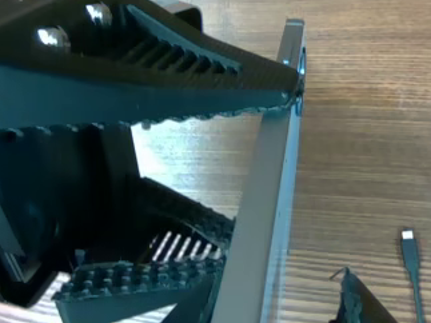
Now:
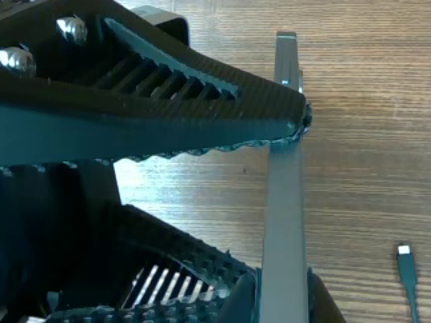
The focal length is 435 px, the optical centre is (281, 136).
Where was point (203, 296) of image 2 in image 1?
[212, 255]
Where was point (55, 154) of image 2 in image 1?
[85, 116]
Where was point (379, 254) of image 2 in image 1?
[384, 239]
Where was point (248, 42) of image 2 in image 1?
[260, 35]
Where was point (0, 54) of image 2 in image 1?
[41, 33]
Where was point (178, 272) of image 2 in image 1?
[189, 237]
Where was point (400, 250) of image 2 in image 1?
[404, 235]
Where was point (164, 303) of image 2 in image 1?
[177, 260]
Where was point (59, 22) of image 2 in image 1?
[88, 7]
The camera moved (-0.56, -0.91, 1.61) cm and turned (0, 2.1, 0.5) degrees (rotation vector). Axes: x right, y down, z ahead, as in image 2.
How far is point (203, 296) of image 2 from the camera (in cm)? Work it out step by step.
Match in image 1: (212, 255)
Lens distortion: small
Without the rotation = (212, 255) rotated by (0, -2.1, -0.5) degrees = (197, 256)
Disparity in y = 256 - 296 = -40 px
Pixels from centre = 256 - 136 = 120 px
Depth = (focal length * move down - pixels from centre * move ahead) / disparity = (435 * (-0.91) - 120 * 1.61) / (-40) = (-395.85 - 193.2) / (-40) = -589.05 / (-40) = 14.7 cm
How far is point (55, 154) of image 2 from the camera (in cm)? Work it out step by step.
Match in image 1: (85, 116)
Lens distortion: small
Without the rotation = (85, 116) rotated by (0, -2.1, -0.5) degrees = (65, 117)
Disparity in y = 117 - 154 = -37 px
Pixels from centre = 117 - 136 = -19 px
Depth = (focal length * move down - pixels from centre * move ahead) / disparity = (435 * (-0.91) - (-19) * 1.61) / (-37) = (-395.85 - (-30.59)) / (-37) = -365.26 / (-37) = 9.9 cm
